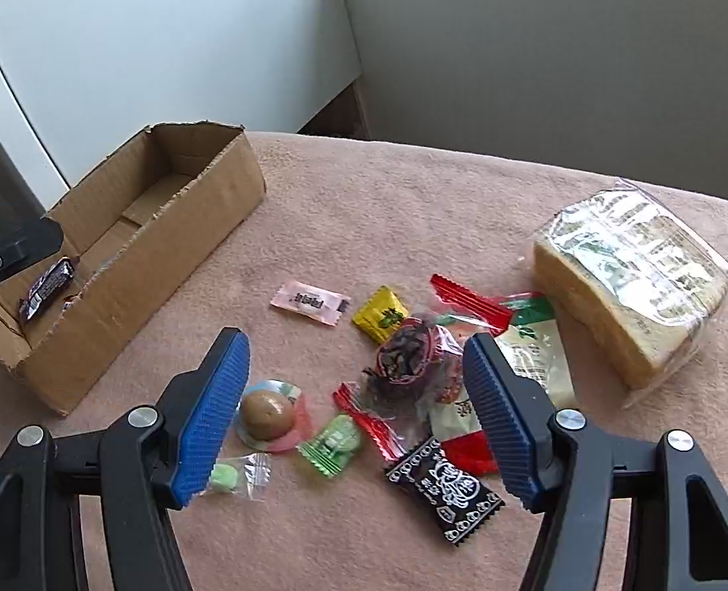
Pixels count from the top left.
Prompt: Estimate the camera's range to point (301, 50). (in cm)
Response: 60.3 centimetres

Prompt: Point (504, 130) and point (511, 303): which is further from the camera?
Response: Point (504, 130)

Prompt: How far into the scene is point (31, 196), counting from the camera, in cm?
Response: 31.6 centimetres

